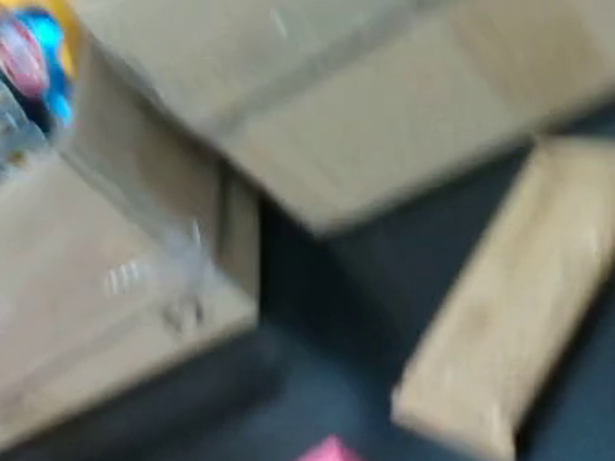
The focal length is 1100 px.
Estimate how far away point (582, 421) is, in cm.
38.3
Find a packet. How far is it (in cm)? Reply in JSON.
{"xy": [524, 294], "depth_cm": 43.1}
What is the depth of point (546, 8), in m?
0.46
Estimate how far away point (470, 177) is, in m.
0.51
